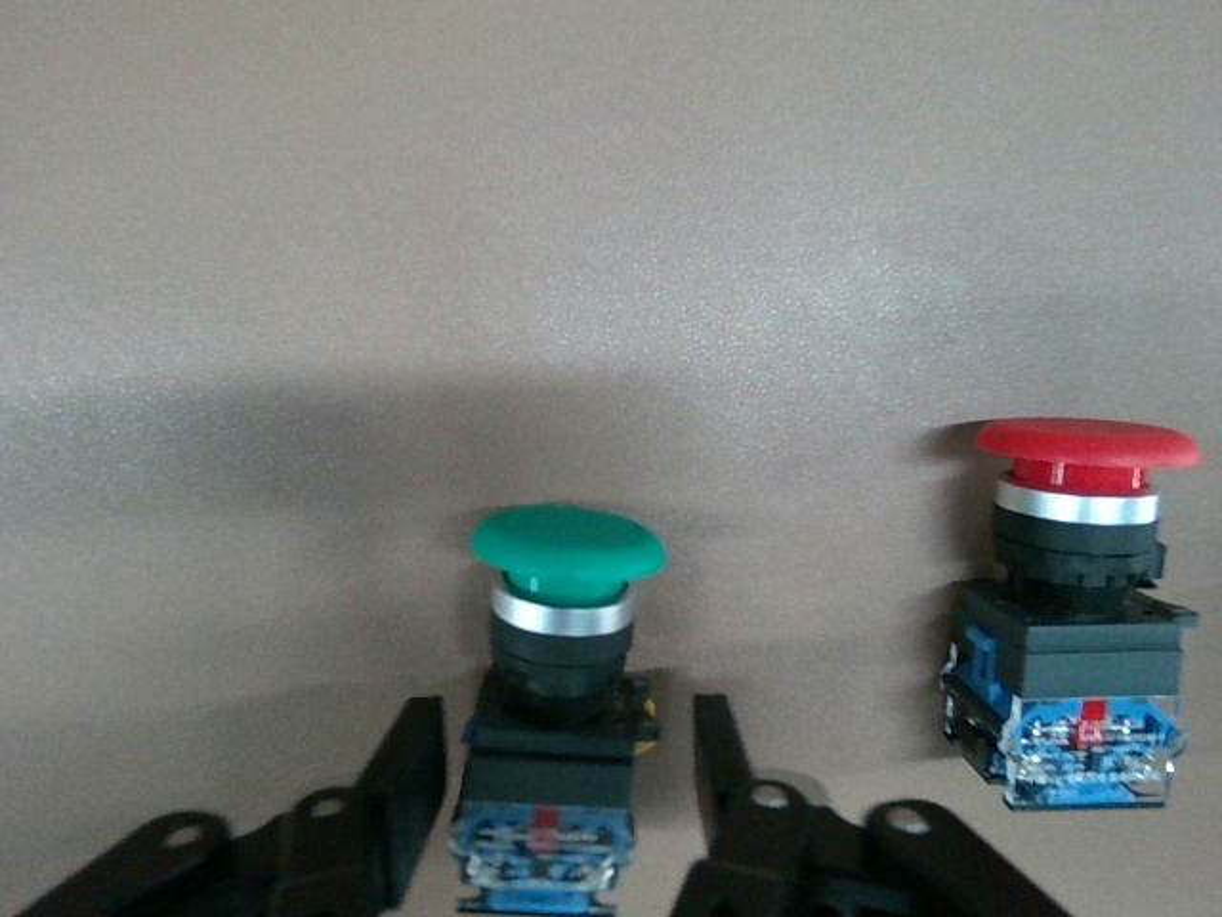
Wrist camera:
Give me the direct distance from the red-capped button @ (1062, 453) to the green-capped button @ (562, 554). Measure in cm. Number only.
9.8
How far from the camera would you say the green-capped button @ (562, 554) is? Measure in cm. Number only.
13.8
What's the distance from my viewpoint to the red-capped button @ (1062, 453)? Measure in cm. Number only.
14.1
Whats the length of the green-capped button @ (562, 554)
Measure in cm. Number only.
3.6
